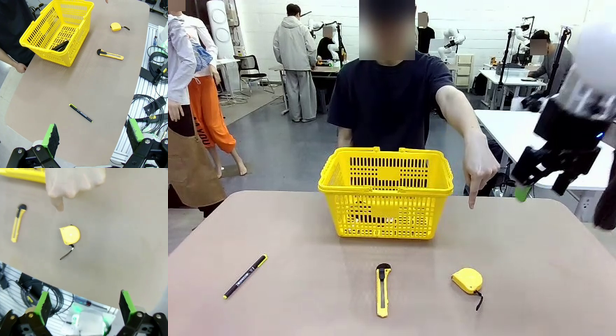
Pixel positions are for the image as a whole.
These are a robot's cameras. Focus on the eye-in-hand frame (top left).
Estimate the distance from the camera to the yellow basket near x=58, y=31. Tell me briefly.
Close to 738mm.
From the camera's point of view, which is nearer: the spot at x=154, y=8 or the yellow tape measure near x=115, y=26? Tell me briefly.
Should be the yellow tape measure near x=115, y=26.
Say the depth of the spot at x=1, y=88. Tell me briefly.
1688mm or so.
